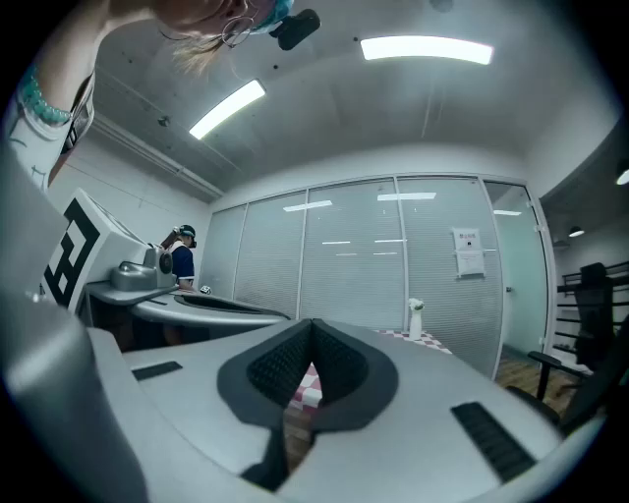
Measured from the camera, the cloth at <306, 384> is 0.5 m away.
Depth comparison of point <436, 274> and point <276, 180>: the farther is point <276, 180>.
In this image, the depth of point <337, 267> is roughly 1.5 m.
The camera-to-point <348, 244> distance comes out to 1.5 m.
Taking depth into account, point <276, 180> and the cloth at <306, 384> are 2.4 m apart.
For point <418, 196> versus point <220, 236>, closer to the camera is point <418, 196>.
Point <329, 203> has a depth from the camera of 1.7 m.
